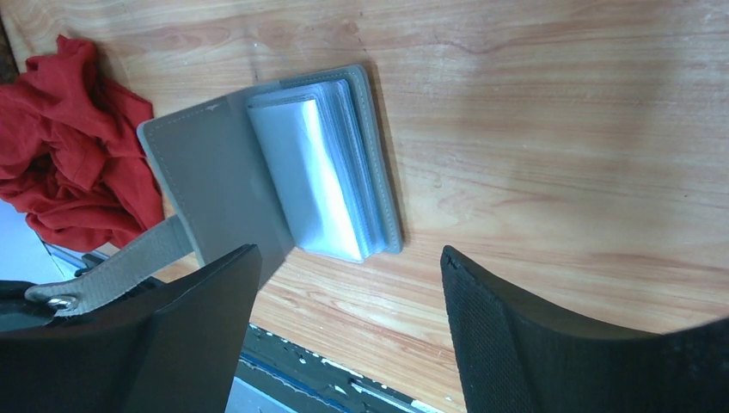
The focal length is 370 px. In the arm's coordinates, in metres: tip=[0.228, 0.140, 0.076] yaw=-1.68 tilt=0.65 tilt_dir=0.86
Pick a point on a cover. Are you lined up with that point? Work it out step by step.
Cover: pixel (218, 185)
Going straight down, the gripper lands at: (412, 192)
Error right in the image ≈ -0.079 m
Error up in the image ≈ 0.007 m
Image right, in the arm's axes = (cos(yaw), sin(yaw)) = (cos(-1.68), sin(-1.68)) = (-0.109, -0.994)
Image up, in the arm's axes = (-sin(yaw), cos(yaw)) = (0.994, -0.109)
Move = error right × image right + error up × image up = -0.079 × (-0.109, -0.994) + 0.007 × (0.994, -0.109) = (0.016, 0.078) m
New position = tip + move = (0.228, 0.140) + (0.016, 0.078) = (0.244, 0.218) m
Distance to move = √(0.016² + 0.078²) = 0.080 m
Lined up (within 0.02 m)? 0.080 ≥ 0.02, so no
